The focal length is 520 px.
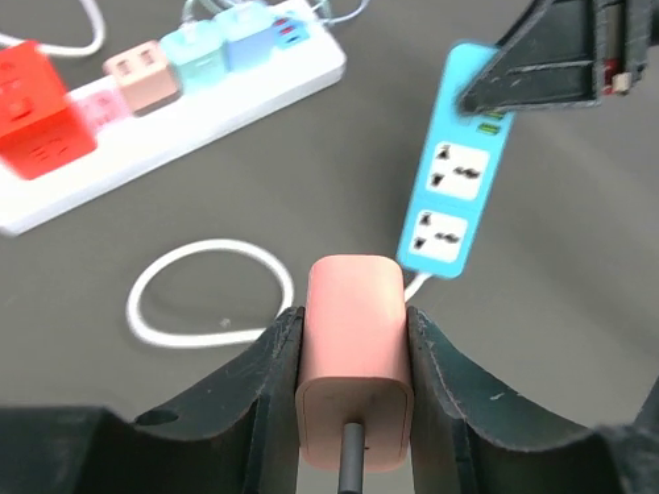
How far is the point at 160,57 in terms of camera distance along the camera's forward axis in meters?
0.374

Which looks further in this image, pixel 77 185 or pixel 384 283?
pixel 77 185

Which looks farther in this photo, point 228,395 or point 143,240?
point 143,240

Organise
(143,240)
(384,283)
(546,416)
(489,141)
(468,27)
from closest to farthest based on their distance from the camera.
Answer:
1. (546,416)
2. (384,283)
3. (489,141)
4. (143,240)
5. (468,27)

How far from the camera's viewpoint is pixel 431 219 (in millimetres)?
358

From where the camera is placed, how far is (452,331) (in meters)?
0.409

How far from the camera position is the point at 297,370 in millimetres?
126

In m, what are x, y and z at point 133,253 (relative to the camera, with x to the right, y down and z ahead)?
(-0.152, 0.005, 0.407)

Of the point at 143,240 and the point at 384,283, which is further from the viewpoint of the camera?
the point at 143,240

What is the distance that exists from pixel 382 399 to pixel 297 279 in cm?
29.8

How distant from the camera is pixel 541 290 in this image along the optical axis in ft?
1.396

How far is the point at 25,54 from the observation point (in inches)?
13.78

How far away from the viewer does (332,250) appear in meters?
0.421

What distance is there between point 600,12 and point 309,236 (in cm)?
25.2

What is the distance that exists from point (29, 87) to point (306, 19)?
0.738 feet

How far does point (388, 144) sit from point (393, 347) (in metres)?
0.355

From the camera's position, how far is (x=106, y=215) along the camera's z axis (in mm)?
414

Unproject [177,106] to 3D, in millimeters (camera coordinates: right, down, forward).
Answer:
(-121, -112, 415)

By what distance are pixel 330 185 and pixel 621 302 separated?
0.884 feet

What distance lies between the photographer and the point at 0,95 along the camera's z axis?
1.115ft

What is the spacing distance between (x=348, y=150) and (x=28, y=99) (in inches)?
9.36

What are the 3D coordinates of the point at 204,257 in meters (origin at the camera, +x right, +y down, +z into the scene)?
(-0.098, 0.008, 0.410)

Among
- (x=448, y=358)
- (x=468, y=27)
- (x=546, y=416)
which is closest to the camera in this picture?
(x=546, y=416)
